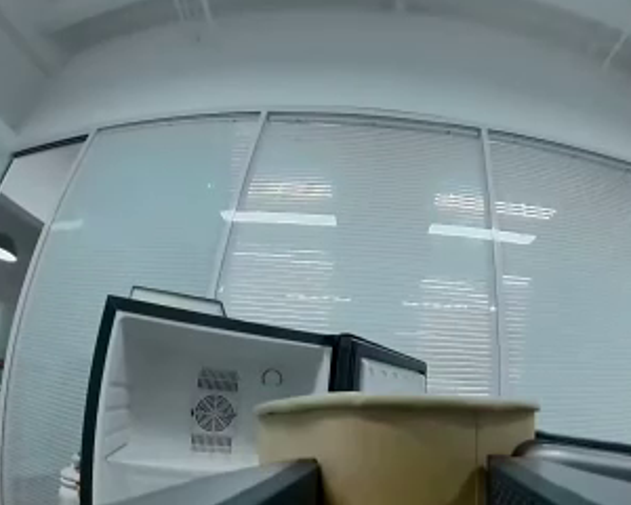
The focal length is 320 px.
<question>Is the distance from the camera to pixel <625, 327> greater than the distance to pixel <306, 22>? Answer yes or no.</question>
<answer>No</answer>
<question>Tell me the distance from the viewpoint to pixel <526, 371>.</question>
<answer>Estimated at 91.7 centimeters.</answer>
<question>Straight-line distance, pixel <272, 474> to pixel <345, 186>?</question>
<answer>That's roughly 137.5 centimeters.</answer>
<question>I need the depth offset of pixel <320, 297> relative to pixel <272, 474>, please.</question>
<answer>110.4 centimeters, approximately.</answer>
